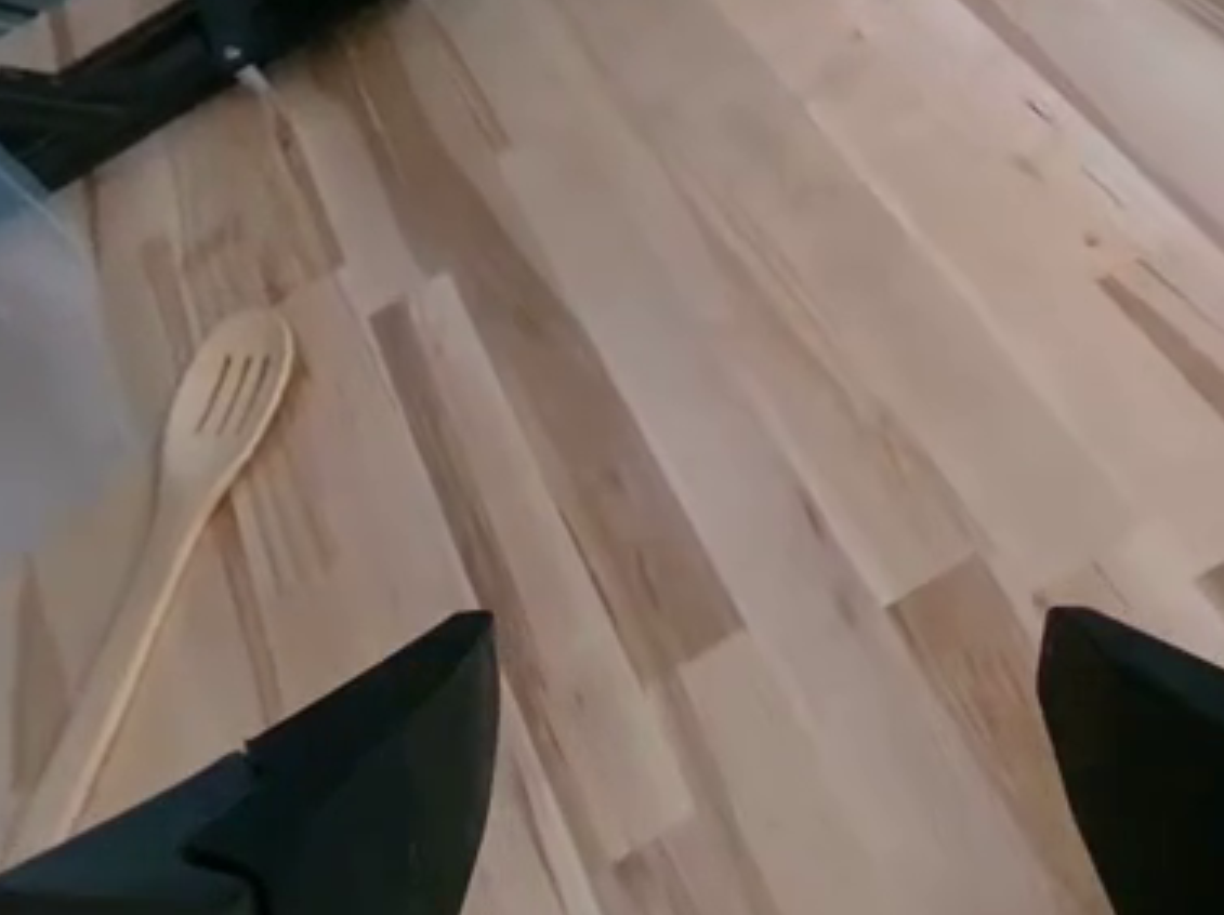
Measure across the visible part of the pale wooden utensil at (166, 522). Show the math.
Real span ≈ 25.9 cm
Edges: (7, 852), (269, 312)
Span in the image = √((269 - 7)² + (852 - 312)²) = 600 px
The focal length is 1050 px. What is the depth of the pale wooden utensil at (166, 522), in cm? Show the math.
Distance = focal length × real span / span in the image = 1050 × 25.9 / 600 = 45.3 cm
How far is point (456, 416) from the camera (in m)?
0.457
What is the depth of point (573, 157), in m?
0.508
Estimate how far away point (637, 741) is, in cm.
37.0
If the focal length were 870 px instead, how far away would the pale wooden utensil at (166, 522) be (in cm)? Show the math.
Distance = focal length × real span / span in the image = 870 × 25.9 / 600 = 37.6 cm
